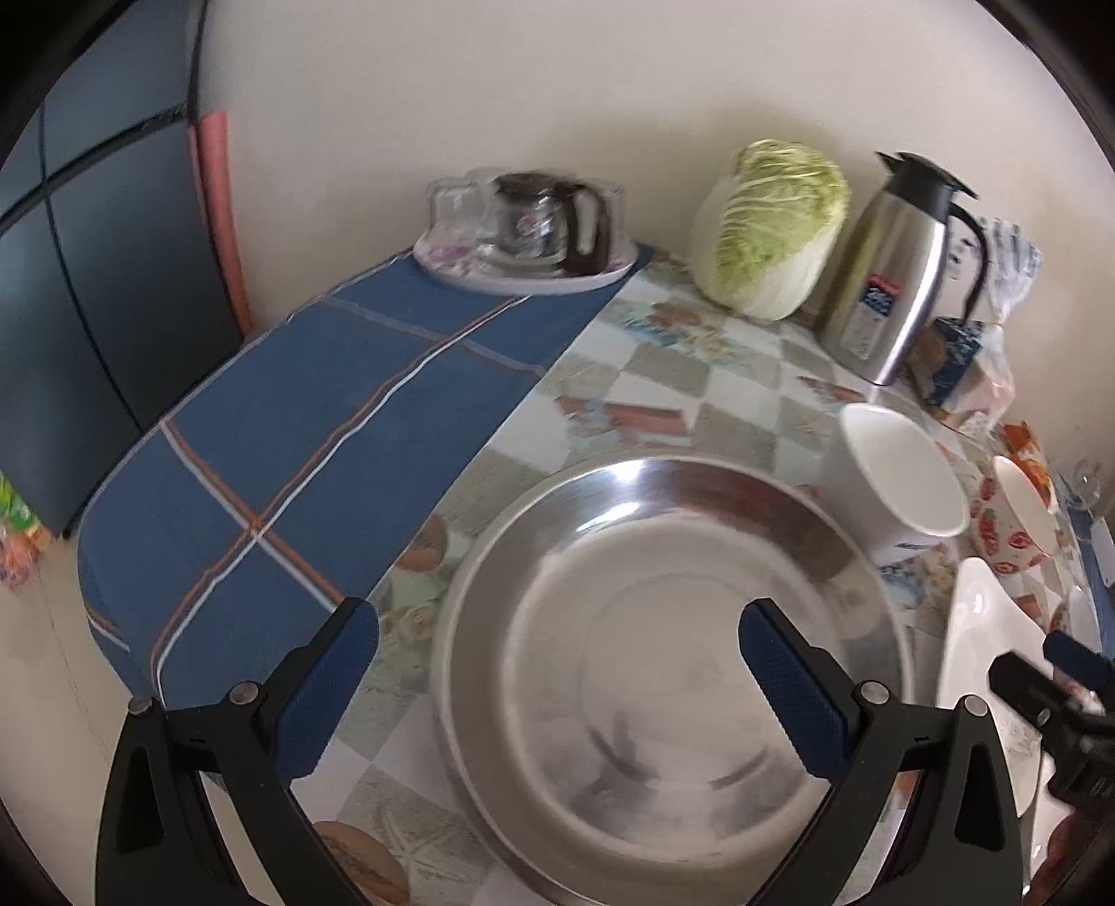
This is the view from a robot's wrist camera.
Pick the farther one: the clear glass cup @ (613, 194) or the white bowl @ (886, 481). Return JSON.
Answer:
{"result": "clear glass cup"}
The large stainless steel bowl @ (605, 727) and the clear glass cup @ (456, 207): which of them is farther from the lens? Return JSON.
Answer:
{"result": "clear glass cup"}
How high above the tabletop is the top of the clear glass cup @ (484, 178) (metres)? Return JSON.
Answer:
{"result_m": 0.100}
